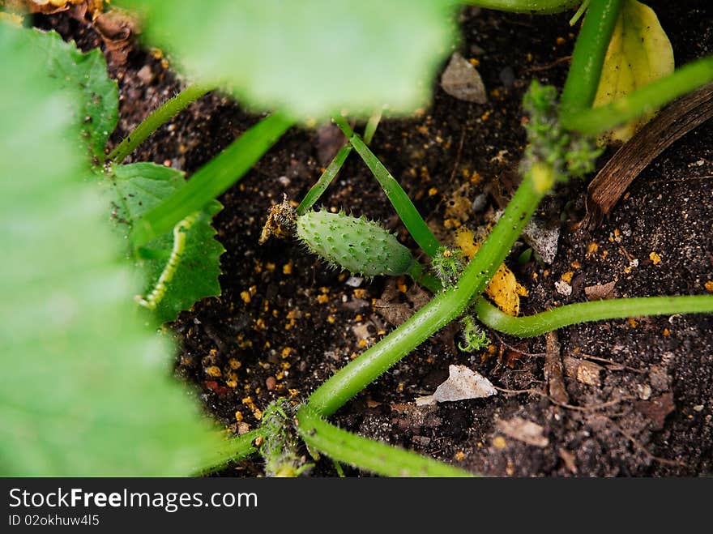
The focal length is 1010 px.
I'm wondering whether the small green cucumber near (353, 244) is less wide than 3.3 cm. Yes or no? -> yes
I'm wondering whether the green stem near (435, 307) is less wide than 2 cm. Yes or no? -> yes
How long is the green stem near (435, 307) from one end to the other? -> Best guess, 10.4 cm.
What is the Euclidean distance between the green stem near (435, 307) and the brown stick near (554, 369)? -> Close to 4.4 cm.
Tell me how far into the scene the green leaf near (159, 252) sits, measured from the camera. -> Depth: 30.6 cm.
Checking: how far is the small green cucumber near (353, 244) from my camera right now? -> 32.7 cm, roughly.
